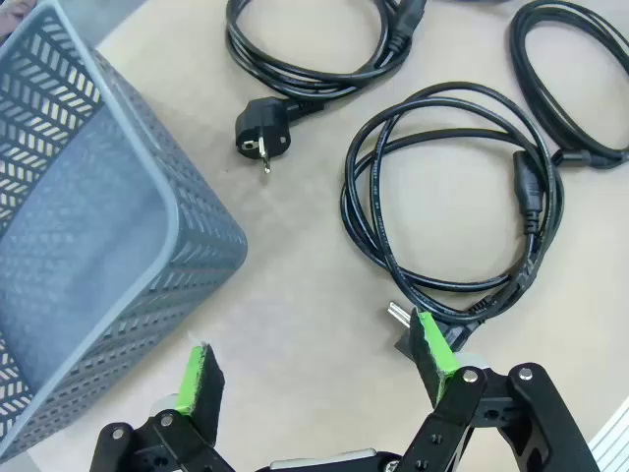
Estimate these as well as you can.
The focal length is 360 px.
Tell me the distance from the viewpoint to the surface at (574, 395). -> 21.6cm
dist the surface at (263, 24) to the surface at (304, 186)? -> 15.1cm
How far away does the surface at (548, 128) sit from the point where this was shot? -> 22.8cm
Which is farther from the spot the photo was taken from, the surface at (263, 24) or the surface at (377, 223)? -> The surface at (263, 24)
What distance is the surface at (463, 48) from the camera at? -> 24.5cm
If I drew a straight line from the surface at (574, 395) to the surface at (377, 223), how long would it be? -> 21.9cm
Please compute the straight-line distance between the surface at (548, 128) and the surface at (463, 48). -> 9.4cm
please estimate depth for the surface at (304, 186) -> 24.8cm
